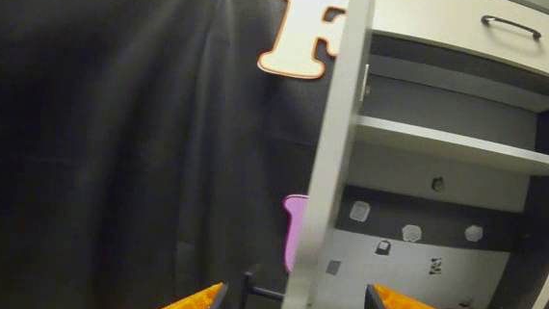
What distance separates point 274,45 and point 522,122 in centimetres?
70.0

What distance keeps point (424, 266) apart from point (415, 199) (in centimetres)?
19.1

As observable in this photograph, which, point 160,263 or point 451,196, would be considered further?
point 160,263

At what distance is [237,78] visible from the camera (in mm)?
806

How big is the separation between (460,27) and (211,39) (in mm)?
678

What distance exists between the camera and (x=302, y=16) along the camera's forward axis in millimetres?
777

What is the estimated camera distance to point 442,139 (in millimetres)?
405

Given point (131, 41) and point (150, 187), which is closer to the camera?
point (131, 41)

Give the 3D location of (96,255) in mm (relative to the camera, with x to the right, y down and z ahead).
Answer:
(-370, 233, 527)

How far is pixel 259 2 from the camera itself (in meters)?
0.82

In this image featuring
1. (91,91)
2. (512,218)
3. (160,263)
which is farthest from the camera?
(160,263)

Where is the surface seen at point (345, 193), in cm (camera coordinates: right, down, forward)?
(15.7, 10.1, 66.7)

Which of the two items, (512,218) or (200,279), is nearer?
(512,218)

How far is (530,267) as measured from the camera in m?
0.47

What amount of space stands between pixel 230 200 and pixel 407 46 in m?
0.60

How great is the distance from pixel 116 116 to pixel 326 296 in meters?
0.66

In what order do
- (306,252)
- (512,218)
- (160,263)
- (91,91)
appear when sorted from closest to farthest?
(306,252) < (91,91) < (512,218) < (160,263)

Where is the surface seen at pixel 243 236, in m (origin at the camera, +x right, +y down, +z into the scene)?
(-0.087, 0.251, 0.804)

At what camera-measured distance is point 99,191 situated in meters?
0.53

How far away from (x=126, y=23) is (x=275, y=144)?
1.595ft

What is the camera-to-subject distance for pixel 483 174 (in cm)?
59.8

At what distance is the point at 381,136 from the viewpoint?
508 mm

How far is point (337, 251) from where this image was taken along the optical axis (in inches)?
26.14
